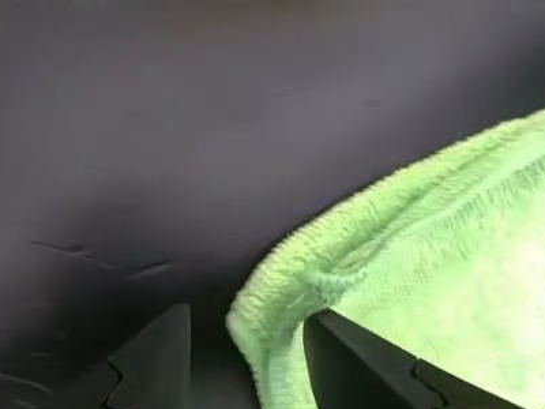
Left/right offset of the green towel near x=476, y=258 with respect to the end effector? 8 cm to the right
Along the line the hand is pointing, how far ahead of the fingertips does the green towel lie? 4 cm
